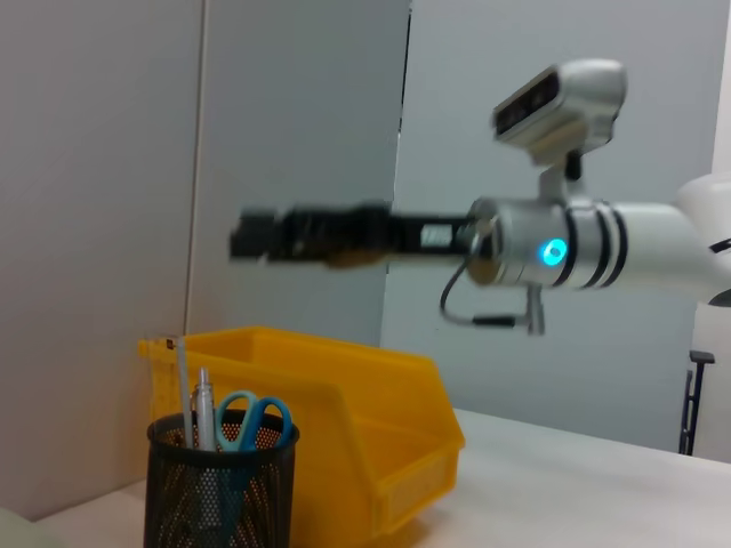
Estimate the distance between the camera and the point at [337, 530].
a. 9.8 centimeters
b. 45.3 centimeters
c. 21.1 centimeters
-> b
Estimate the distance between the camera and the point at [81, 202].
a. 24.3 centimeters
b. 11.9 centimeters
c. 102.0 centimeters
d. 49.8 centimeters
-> d
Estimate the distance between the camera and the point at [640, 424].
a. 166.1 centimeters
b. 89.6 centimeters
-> b
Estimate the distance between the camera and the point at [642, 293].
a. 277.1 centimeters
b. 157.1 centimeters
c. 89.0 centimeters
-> c
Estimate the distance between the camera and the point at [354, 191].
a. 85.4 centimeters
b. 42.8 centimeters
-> a
